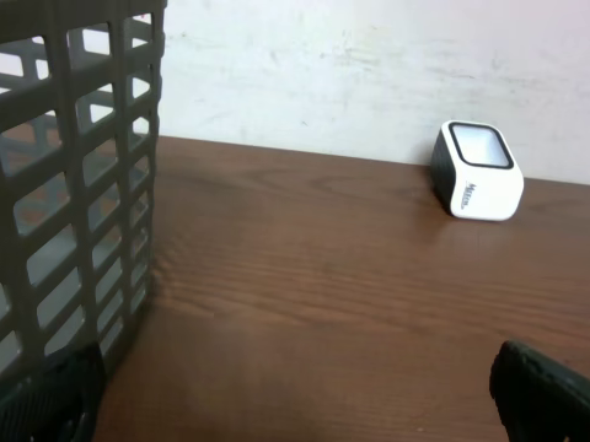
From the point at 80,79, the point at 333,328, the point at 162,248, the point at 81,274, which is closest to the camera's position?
the point at 80,79

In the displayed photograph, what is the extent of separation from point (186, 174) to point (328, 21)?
27.0 centimetres

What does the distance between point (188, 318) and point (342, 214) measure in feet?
0.751

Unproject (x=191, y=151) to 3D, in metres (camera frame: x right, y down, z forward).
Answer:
(-0.148, -0.099, 0.567)

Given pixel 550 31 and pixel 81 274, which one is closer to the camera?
pixel 81 274

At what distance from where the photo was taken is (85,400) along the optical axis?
0.091 meters

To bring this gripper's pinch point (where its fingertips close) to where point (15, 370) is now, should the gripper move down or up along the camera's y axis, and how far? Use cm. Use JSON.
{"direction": "down", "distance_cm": 2.4}

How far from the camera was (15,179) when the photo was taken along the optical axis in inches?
4.99

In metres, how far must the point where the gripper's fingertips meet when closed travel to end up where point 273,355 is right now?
0.214

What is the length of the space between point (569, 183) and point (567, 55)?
0.206m

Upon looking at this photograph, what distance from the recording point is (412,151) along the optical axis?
23.95 inches

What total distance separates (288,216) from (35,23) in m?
0.349

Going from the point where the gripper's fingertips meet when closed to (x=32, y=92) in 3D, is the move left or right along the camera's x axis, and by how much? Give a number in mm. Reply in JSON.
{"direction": "left", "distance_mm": 82}

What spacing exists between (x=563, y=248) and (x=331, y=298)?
31.2 cm

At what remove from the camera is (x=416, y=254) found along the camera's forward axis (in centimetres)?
42.5

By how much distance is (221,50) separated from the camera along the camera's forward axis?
0.535 m

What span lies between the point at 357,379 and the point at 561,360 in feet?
0.592

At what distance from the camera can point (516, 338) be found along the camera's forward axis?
0.343m

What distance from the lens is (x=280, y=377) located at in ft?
0.932

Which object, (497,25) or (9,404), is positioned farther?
(497,25)

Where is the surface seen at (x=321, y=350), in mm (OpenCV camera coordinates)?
(20, 100, 308)

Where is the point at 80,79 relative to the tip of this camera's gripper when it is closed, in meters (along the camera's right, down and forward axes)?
(-0.080, -0.087, 0.054)

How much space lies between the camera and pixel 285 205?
476mm

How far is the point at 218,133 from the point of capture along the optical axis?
1.961 feet

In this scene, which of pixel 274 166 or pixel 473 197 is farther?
pixel 274 166

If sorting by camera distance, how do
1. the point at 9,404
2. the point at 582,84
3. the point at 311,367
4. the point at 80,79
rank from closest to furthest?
the point at 9,404 < the point at 80,79 < the point at 311,367 < the point at 582,84

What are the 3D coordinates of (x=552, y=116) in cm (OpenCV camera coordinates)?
(37.5, -15.3, 57.6)
